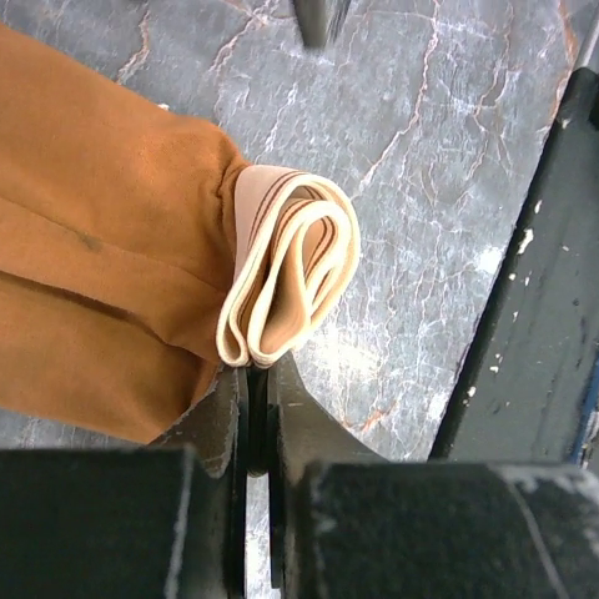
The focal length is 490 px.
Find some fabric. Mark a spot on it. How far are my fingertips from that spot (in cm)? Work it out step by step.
Where the fingertips would meet: at (259, 362), depth ~ 14.9 cm
Fabric: at (54, 246), depth ~ 13.8 cm
Ahead = object depth - fingertip depth = 13.8 - 14.9 = -1.1 cm
Right of the fingertips ~ -5.8 cm
Down from the fingertips ~ -3.4 cm
Straight-line distance = sqrt(ahead**2 + right**2 + down**2) = sqrt((-1.1)**2 + (-5.8)**2 + (-3.4)**2) = 6.8 cm
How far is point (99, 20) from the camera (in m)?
0.164
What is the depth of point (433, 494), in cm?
3.2
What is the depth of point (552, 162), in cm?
22.2
